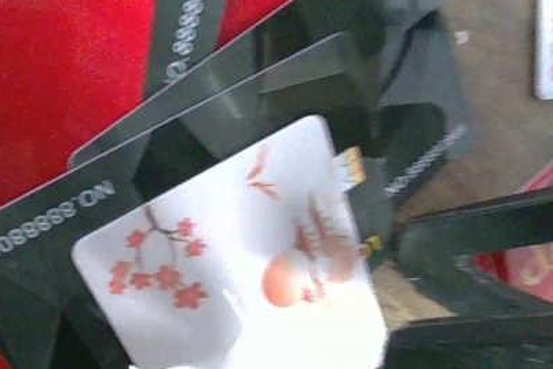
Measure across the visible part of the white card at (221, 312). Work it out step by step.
Physical size ≈ 5.6 cm
Edges: (132, 361), (358, 238)
Size in pixels = √((358 - 132)² + (361 - 238)²) = 257 px
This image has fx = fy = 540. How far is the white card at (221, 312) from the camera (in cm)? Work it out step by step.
Depth = focal length · physical size / size in pixels = 540 · 5.6 / 257 = 11.8 cm
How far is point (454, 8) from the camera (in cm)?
12.5
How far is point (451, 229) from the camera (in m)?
0.123
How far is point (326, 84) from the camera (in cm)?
10.8
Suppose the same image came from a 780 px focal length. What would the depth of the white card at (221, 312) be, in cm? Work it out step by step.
Depth = focal length · physical size / size in pixels = 780 · 5.6 / 257 = 17.0 cm
